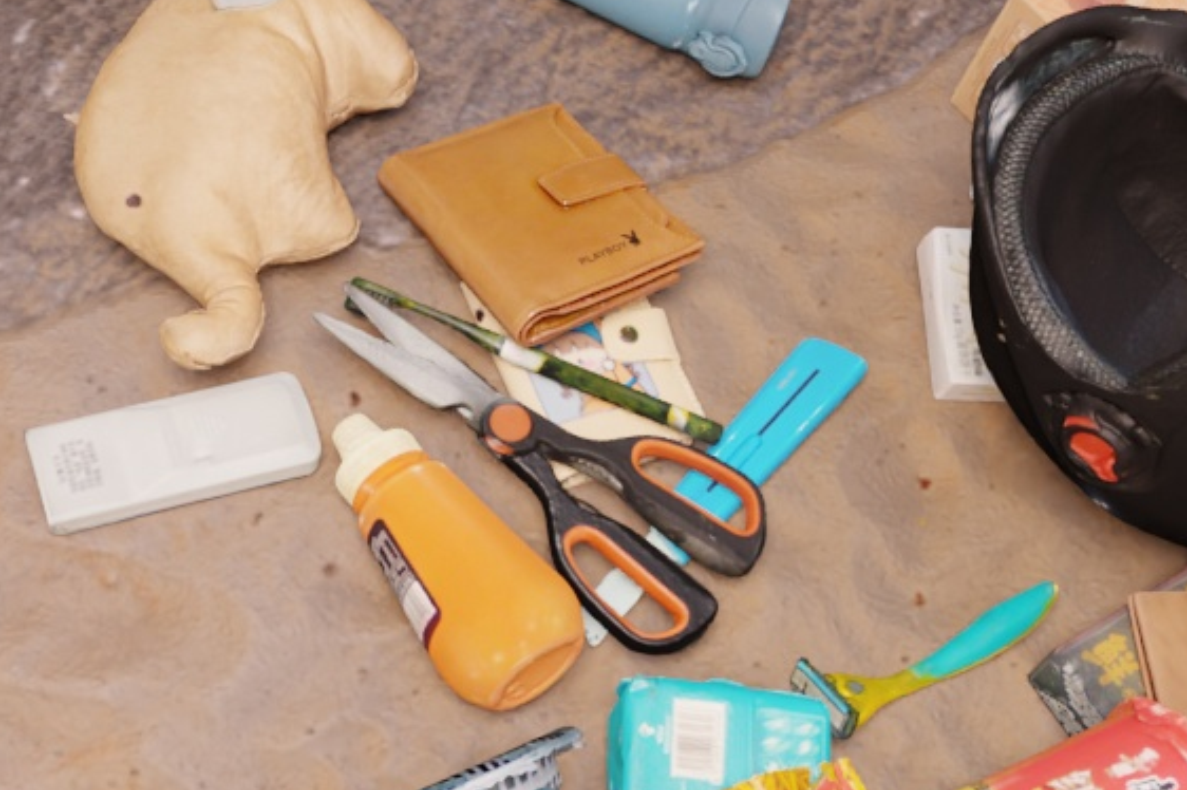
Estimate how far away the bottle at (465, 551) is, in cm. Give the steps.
Edges: (331, 436), (567, 672)
Actual size across the line of sight: about 14.5 cm
Apparent size = sqrt((567 - 331)^2 + (672 - 436)^2) = 334 px
Focal length: about 1940 px
Distance from the camera = focal length * actual size / apparent size = 1940 * 14.5 / 334 = 84.2 cm
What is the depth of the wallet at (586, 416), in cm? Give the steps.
Edges: (459, 286), (699, 401)
Actual size across the line of sight: about 12.6 cm
Apparent size = sqrt((699 - 459)^2 + (401 - 286)^2) = 266 px
Distance from the camera = focal length * actual size / apparent size = 1940 * 12.6 / 266 = 91.9 cm
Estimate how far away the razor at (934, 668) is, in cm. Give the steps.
Edges: (792, 683), (1056, 599)
Actual size across the line of sight: about 12.5 cm
Apparent size = sqrt((1056 - 792)^2 + (683 - 599)^2) = 277 px
Distance from the camera = focal length * actual size / apparent size = 1940 * 12.5 / 277 = 87.5 cm
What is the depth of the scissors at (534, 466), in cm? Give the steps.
Edges: (317, 320), (748, 572)
Actual size across the line of sight: about 22.5 cm
Apparent size = sqrt((748 - 317)^2 + (572 - 320)^2) = 499 px
Distance from the camera = focal length * actual size / apparent size = 1940 * 22.5 / 499 = 87.5 cm
